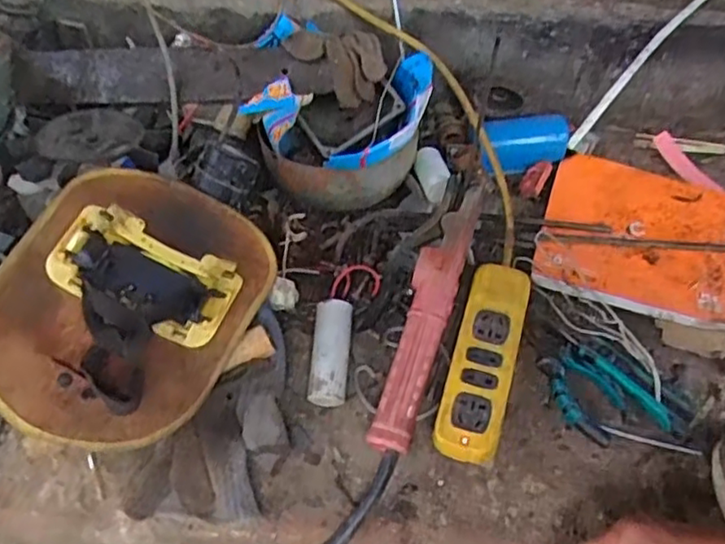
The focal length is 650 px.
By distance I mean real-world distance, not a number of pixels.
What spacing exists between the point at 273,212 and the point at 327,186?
8.1cm

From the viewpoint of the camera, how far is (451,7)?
0.688 m

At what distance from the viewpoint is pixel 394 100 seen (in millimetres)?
706

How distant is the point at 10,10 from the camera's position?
29.49 inches

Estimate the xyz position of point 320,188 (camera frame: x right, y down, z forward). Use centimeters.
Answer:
(-4.4, -8.7, 67.5)

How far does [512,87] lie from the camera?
733mm

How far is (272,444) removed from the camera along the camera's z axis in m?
0.571

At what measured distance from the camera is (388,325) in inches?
25.94

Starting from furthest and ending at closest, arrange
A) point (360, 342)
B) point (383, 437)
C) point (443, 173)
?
point (443, 173), point (360, 342), point (383, 437)

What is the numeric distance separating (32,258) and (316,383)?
26.9cm

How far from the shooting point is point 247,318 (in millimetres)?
585

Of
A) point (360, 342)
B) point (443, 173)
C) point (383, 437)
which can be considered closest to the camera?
point (383, 437)

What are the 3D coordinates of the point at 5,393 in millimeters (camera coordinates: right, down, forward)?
(-284, 96, 536)

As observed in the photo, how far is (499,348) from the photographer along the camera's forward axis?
59.8cm

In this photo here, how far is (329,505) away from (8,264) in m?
0.346

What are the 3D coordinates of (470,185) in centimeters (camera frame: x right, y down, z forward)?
(11.2, -9.0, 66.2)

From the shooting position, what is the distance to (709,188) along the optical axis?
2.406 ft

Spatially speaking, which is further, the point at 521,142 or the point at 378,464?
the point at 521,142

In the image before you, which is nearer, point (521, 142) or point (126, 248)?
point (126, 248)

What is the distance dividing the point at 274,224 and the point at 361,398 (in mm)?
216

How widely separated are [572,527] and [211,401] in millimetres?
330

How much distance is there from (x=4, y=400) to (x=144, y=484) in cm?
13.0
